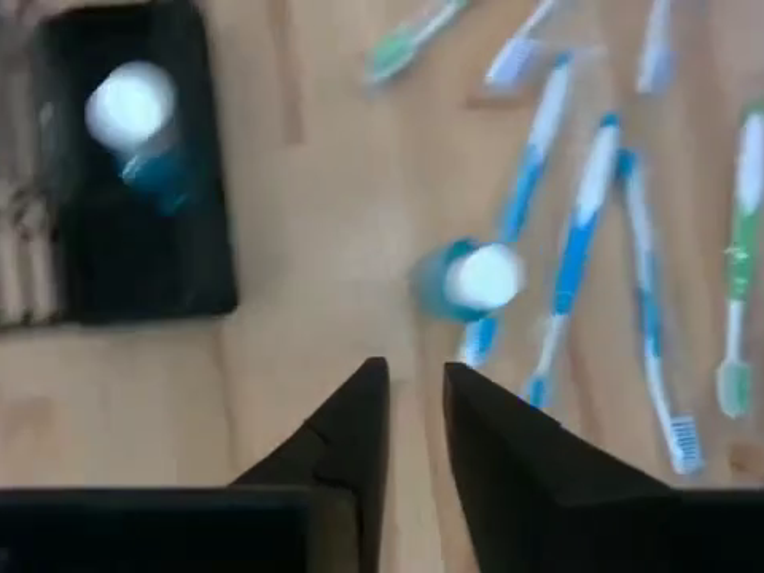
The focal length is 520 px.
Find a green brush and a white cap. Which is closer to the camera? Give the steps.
Green brush: at (758, 126), depth: about 29.9 cm
White cap: at (486, 272), depth: about 19.1 cm
Depths: 19.1 < 29.9
Closer to the camera: white cap
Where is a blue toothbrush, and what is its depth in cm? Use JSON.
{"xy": [599, 167], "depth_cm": 28.8}
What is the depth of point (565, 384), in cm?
28.7
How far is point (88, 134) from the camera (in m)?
0.25
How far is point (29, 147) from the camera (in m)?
0.26
